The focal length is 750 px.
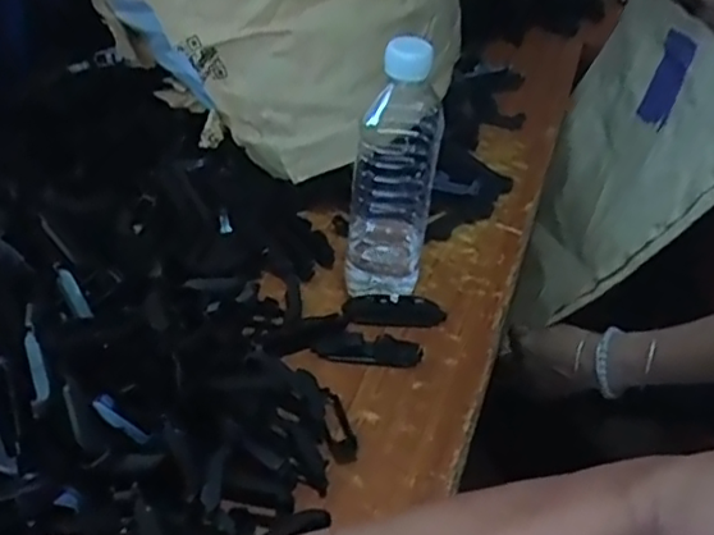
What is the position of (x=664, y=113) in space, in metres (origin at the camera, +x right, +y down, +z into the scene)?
(0.324, -0.163, 0.787)

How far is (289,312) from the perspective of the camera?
58.6 centimetres

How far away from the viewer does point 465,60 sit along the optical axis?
3.011 feet

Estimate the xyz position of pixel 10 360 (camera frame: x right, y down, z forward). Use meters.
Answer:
(-0.196, 0.052, 0.422)

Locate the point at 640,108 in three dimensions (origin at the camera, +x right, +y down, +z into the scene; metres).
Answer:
(0.312, -0.175, 0.821)

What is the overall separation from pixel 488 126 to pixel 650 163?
0.707ft

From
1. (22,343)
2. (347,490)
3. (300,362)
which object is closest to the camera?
(22,343)

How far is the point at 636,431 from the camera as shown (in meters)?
0.792

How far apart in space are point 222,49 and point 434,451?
14.71 inches

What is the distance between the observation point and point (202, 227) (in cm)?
65.5

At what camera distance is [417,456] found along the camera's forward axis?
20.17 inches

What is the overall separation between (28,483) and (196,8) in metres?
0.393

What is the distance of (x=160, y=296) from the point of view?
1.619 feet

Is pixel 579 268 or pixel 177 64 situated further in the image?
pixel 579 268

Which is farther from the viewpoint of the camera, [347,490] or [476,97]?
[476,97]

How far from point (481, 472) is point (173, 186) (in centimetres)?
50.7

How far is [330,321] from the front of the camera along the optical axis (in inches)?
23.43

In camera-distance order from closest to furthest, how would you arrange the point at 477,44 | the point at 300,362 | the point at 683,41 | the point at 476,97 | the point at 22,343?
the point at 22,343 → the point at 300,362 → the point at 683,41 → the point at 476,97 → the point at 477,44

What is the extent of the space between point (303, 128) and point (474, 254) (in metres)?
0.191

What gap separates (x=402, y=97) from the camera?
55.0 cm

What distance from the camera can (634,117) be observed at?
834 mm

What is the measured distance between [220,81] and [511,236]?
0.303 m

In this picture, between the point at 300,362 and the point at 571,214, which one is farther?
the point at 571,214
